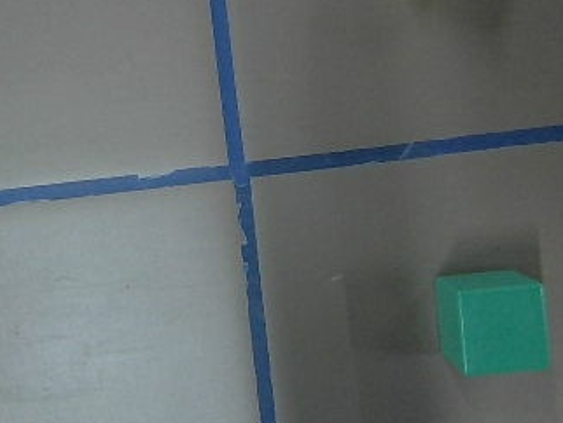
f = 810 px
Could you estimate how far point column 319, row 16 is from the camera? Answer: 19.7 inches.
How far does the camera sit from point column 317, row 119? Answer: 19.9 inches.
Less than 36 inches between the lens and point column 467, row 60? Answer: Yes.
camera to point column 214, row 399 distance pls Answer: 20.4 inches.
